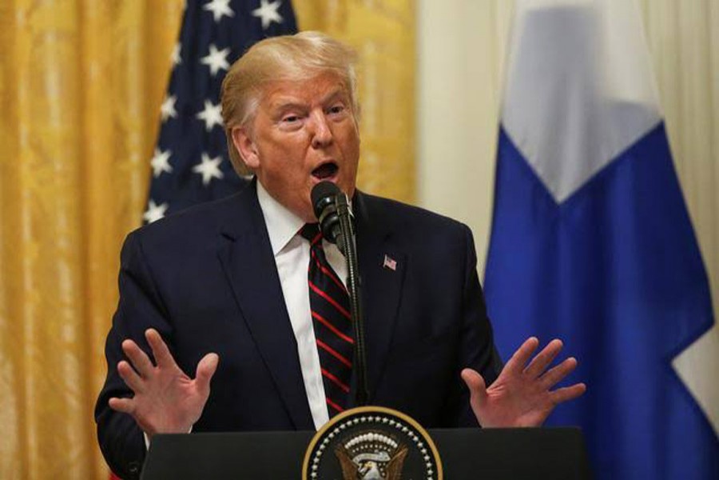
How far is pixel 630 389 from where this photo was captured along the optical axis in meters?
8.04

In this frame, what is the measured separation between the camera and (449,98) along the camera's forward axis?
9312 mm

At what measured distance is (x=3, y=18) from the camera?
876 centimetres

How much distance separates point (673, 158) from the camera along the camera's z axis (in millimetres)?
8391

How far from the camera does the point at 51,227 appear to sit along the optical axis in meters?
8.66

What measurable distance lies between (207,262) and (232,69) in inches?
23.1

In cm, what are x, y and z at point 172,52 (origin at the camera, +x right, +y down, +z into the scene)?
(-67, -67, 896)

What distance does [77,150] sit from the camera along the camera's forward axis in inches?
344

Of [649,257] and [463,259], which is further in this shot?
[649,257]

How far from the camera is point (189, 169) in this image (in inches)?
345

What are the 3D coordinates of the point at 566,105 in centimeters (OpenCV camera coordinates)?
(68, -44, 823)

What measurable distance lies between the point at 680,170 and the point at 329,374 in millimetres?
3643

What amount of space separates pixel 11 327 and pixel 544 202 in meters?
1.90

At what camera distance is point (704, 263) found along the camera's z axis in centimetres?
828

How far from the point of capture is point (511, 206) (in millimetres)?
8250

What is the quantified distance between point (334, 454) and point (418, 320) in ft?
6.87

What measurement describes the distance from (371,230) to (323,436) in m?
2.38

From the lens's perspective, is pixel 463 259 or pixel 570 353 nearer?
pixel 463 259

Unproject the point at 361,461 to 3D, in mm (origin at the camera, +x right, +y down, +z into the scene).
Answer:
(3, 343, 3883)

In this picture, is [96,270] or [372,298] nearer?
[372,298]

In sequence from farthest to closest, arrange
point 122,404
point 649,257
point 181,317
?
point 649,257 → point 181,317 → point 122,404

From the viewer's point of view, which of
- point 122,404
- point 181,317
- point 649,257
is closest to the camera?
point 122,404

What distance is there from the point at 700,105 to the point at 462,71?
0.90 m
